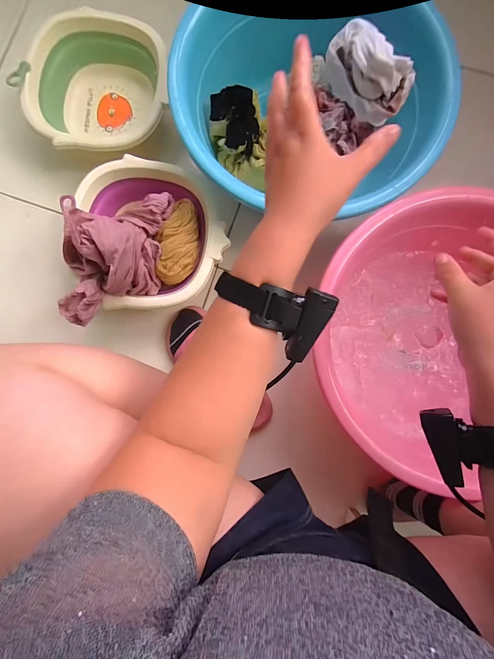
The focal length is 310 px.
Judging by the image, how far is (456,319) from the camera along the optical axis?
30.5cm

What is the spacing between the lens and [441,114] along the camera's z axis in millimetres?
481

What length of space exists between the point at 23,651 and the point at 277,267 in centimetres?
24.7

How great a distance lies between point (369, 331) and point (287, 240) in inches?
14.83

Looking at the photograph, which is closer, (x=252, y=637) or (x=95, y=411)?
(x=252, y=637)

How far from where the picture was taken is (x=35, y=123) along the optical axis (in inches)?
21.86

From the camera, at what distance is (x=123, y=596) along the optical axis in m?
0.144

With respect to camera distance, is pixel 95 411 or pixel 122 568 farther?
pixel 95 411

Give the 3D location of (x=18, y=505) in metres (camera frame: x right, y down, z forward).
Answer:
(-0.148, 0.115, 0.201)

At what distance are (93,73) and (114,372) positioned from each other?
684 mm

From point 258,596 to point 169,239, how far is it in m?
0.500

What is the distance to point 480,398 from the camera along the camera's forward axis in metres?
0.292

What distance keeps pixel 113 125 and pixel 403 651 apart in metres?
0.841

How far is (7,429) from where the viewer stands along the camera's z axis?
0.213 metres

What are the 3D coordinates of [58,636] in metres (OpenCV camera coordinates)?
(-0.073, 0.118, 0.119)

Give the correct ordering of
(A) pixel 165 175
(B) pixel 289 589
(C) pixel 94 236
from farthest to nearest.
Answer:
(A) pixel 165 175, (C) pixel 94 236, (B) pixel 289 589

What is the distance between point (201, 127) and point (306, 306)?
443 mm

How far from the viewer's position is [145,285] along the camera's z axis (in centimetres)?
53.7

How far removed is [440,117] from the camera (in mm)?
482

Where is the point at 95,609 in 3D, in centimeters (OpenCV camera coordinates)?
(-6.7, 12.4, 13.7)

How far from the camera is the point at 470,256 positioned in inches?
14.22

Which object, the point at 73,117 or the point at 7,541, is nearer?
the point at 7,541

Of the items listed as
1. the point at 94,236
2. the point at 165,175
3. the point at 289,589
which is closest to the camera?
the point at 289,589
